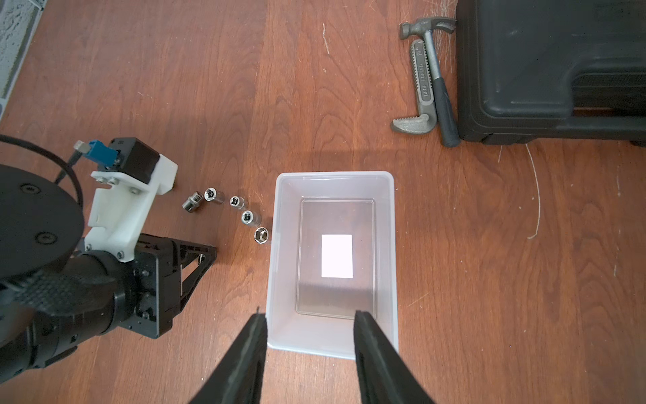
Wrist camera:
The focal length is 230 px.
Q1. Of pixel x=52, y=354 and pixel x=101, y=351, which sits deeper in the scene?
A1. pixel x=101, y=351

Q2. Depth check: which is nearer the camera, pixel x=99, y=365 or pixel x=517, y=76?
A2. pixel x=517, y=76

Q3. What's the z-distance of pixel x=465, y=156 from the camera? Use mm. Number only.
A3. 267

Q4. Say the depth of pixel x=290, y=283. Use mm. Number only.
A4. 246

